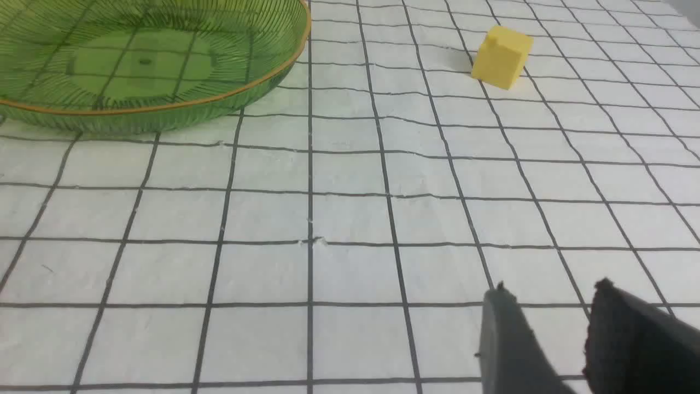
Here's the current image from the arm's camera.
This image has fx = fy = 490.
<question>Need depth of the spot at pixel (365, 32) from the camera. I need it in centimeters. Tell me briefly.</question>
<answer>About 44.7cm from the camera.</answer>
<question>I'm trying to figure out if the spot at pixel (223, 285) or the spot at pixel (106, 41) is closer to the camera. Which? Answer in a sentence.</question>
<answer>The spot at pixel (223, 285) is nearer.</answer>
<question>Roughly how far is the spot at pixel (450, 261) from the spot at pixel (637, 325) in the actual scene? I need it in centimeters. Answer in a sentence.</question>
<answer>My estimate is 17.3cm.</answer>
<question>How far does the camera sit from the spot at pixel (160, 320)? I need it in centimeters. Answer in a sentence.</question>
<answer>It's roughly 22.7cm from the lens.</answer>
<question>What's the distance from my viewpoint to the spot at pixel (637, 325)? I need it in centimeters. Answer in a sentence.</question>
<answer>I'd estimate 9.6cm.</answer>
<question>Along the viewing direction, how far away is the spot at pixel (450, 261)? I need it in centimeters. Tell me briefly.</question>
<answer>26.8cm or so.</answer>
